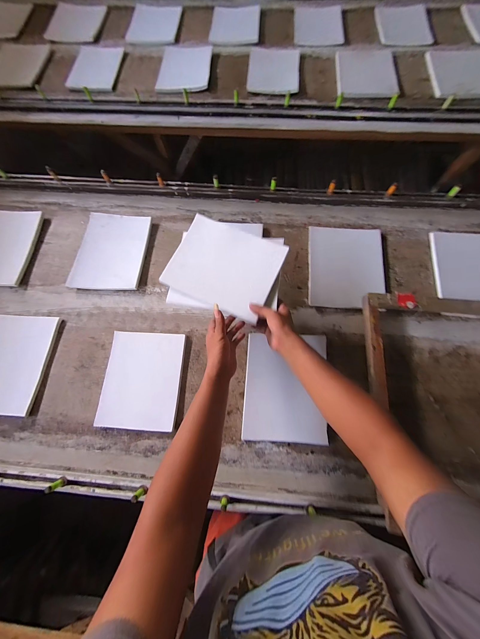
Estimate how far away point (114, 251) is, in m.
0.746
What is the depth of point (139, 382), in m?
0.636
